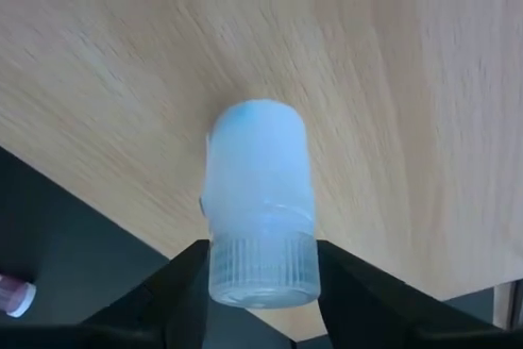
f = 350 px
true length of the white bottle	2.6 inches
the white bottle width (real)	1.4 inches
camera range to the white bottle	3.6 inches
